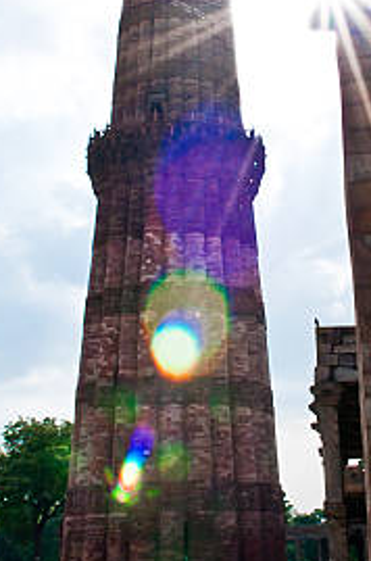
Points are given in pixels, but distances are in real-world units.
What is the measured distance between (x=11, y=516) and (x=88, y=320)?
21753 millimetres

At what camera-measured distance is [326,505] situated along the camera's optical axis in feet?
34.4

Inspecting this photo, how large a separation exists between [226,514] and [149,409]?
3.05m

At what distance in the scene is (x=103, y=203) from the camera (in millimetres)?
25463

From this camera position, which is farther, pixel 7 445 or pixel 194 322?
pixel 7 445

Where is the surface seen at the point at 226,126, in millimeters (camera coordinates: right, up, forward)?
(1122, 4264, 25106)

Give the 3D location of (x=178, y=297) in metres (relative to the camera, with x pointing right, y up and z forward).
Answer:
(-0.18, -0.40, 23.68)

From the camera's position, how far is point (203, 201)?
24.5 m

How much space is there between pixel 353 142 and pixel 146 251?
1938 cm

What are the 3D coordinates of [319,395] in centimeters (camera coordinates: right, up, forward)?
(142, -119, 985)

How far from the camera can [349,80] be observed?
4980 mm

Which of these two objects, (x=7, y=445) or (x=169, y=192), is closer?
(x=169, y=192)

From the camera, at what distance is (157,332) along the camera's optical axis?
77.2 ft

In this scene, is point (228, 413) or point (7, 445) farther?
point (7, 445)

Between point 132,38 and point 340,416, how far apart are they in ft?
58.5

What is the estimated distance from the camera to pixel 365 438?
4518mm

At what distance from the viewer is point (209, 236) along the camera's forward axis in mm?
24384

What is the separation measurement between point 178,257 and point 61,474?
73.0ft

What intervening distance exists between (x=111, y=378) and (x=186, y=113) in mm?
7383

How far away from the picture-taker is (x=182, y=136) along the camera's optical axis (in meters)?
24.7

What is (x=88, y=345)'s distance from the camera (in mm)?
24337
